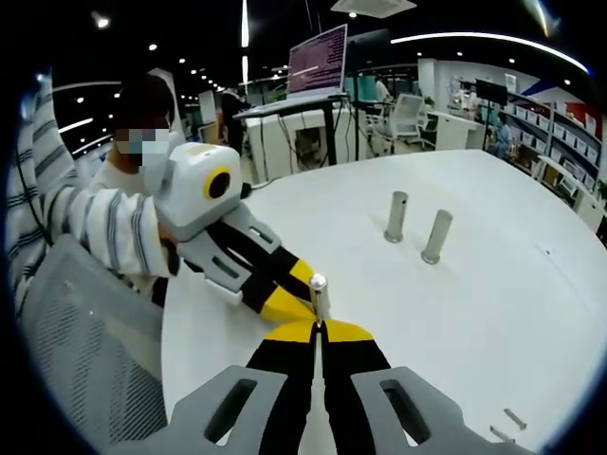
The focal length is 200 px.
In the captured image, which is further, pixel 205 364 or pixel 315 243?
pixel 315 243

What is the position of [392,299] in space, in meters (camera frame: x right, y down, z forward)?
(0.080, 0.067, 0.184)

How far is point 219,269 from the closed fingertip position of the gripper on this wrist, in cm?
8.4

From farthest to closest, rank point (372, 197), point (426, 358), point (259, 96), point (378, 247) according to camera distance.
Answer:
point (259, 96) → point (372, 197) → point (378, 247) → point (426, 358)

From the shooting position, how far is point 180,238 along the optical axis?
0.445 ft

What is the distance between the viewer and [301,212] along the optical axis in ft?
1.066

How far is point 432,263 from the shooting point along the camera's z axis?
0.212 meters

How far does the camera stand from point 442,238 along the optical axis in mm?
192

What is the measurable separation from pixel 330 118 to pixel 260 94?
197.23 inches

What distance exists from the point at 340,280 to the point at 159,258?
0.195 metres

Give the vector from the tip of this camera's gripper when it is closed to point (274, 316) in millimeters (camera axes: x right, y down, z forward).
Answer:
(-33, 2, 16)

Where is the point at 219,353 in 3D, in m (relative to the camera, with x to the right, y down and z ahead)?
(-0.088, 0.114, 0.150)

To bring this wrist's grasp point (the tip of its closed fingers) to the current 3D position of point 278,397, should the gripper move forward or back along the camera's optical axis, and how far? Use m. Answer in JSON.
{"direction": "back", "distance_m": 0.081}

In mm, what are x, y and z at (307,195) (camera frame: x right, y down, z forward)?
(-10, -68, 369)

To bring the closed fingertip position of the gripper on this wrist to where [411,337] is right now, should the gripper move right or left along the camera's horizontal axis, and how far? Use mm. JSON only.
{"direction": "right", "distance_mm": 84}

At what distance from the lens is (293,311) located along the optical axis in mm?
142

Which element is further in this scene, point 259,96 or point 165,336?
point 259,96

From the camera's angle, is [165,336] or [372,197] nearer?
[165,336]

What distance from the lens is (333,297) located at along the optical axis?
196mm

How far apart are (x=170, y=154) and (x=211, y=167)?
0.037 metres

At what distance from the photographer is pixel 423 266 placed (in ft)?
0.690

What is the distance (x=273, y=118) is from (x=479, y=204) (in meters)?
1.845

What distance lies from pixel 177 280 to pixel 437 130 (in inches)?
138.61

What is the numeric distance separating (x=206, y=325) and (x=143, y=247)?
0.104 meters

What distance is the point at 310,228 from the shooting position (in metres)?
0.289

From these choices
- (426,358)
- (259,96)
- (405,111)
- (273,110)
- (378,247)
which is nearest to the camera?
(426,358)

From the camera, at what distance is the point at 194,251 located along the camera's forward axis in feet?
0.459
